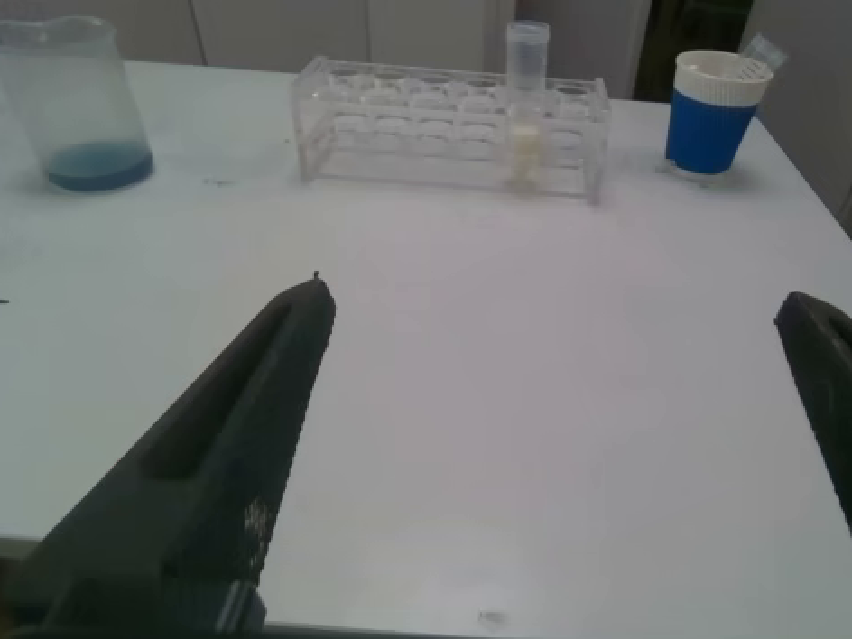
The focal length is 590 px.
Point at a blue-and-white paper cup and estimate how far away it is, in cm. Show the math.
Position in the image: (713, 100)
Endpoints: (710, 174), (726, 52)
Size in the image = sqrt((726 - 710)^2 + (174 - 52)^2) = 123 px
Real size: about 10.1 cm
Distance from the camera = focal length * real size / size in the image = 590 * 10.1 / 123 = 48.4 cm
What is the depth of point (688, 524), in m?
0.258
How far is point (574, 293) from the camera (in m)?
0.380
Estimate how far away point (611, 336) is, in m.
0.349
